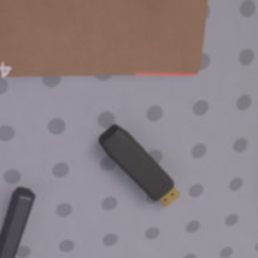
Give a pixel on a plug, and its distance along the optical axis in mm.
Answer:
[137,164], 199 mm

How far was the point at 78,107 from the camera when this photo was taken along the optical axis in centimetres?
19.1

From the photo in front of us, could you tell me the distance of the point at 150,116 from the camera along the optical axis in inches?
7.88

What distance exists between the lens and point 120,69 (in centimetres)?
18.8

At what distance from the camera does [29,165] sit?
196 mm

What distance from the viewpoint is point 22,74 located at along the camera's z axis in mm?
179
